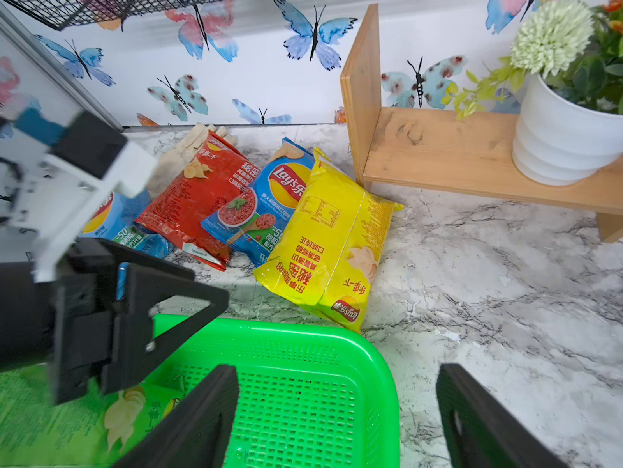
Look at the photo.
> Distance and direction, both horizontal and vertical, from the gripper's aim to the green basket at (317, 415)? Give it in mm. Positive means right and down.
[-18, 248]
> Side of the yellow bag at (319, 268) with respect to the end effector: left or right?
left
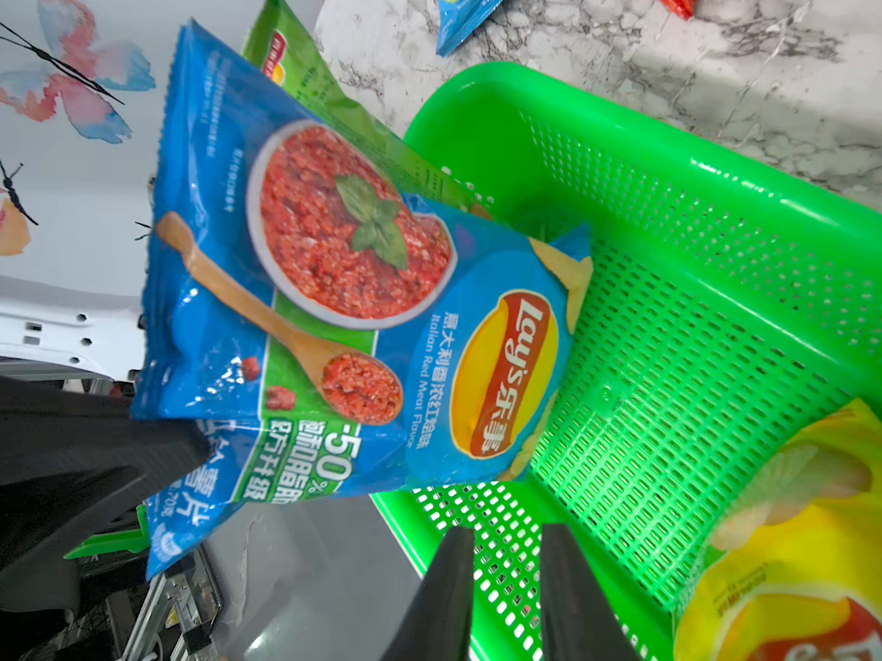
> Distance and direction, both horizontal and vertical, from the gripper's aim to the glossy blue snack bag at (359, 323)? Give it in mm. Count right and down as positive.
[-48, -33]
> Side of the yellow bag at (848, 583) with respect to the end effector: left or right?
right
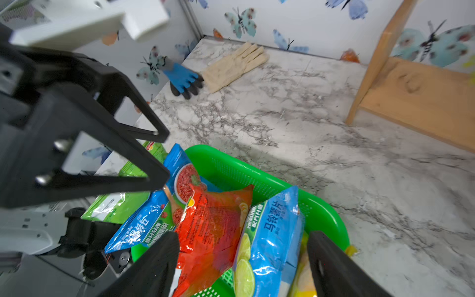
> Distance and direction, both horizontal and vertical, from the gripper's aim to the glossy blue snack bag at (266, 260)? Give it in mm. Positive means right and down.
[30, 100]
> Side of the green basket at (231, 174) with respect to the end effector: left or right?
left
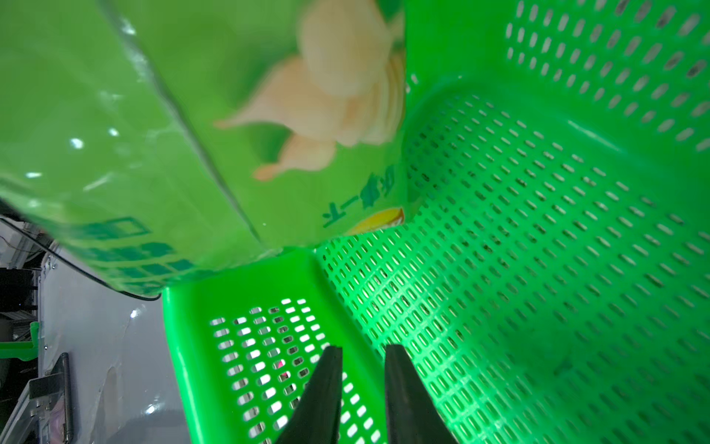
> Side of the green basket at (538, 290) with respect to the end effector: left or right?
right
